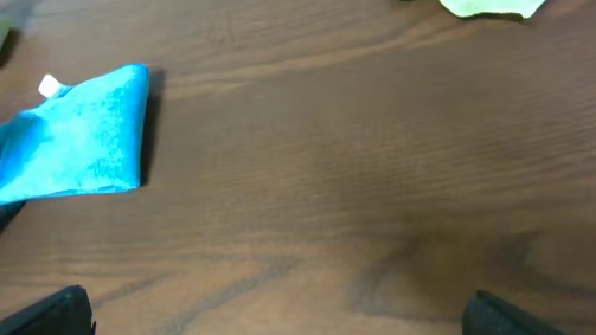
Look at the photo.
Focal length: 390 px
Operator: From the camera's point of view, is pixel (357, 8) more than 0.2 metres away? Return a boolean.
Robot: True
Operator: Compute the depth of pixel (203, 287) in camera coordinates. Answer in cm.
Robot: 28.1
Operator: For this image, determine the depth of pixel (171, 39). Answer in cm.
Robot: 43.4
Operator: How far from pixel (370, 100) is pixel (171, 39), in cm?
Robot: 24.6
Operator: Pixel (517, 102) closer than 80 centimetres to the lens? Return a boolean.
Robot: True
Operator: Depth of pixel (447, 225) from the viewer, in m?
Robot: 0.268
